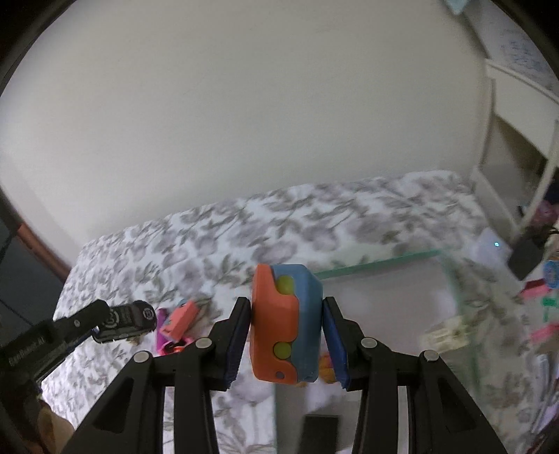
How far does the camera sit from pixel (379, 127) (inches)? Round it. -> 13 inches.
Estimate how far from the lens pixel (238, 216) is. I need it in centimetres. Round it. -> Maybe 41 centimetres.
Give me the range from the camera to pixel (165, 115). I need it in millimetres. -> Depth: 320 millimetres.
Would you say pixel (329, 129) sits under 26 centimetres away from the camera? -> no
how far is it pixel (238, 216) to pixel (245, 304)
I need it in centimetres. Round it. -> Approximately 32 centimetres.
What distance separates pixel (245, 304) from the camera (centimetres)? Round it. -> Looks like 10 centimetres.
